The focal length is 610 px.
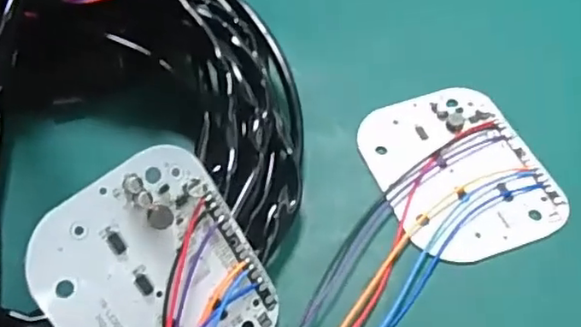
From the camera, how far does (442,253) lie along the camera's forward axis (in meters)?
0.295

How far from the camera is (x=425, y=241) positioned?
30.2 centimetres

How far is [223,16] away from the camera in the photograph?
33.6 centimetres

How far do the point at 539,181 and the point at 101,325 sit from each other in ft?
0.747

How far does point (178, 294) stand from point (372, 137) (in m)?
0.148

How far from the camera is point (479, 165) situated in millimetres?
328

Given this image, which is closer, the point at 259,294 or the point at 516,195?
the point at 259,294

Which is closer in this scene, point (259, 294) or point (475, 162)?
point (259, 294)

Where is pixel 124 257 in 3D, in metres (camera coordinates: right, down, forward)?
(-0.066, 0.037, 0.237)

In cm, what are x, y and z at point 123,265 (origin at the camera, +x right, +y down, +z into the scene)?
(-6.6, 4.1, 23.7)

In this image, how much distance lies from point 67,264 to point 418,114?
0.694 feet

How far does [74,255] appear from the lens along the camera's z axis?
22.7 cm

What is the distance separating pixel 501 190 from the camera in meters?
0.318

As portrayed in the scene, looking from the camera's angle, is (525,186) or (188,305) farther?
(525,186)

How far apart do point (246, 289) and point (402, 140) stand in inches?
5.07

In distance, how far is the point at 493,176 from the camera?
323mm

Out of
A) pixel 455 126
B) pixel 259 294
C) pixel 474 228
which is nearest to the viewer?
pixel 259 294

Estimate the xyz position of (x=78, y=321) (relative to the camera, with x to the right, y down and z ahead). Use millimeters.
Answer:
(-82, 61, 229)

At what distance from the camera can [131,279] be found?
239 millimetres

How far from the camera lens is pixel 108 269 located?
23.4 centimetres

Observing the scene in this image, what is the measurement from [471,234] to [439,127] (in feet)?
0.226

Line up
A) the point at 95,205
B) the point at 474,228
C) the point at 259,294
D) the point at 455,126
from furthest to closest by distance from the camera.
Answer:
the point at 455,126
the point at 474,228
the point at 259,294
the point at 95,205

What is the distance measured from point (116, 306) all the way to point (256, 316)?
6.5 centimetres
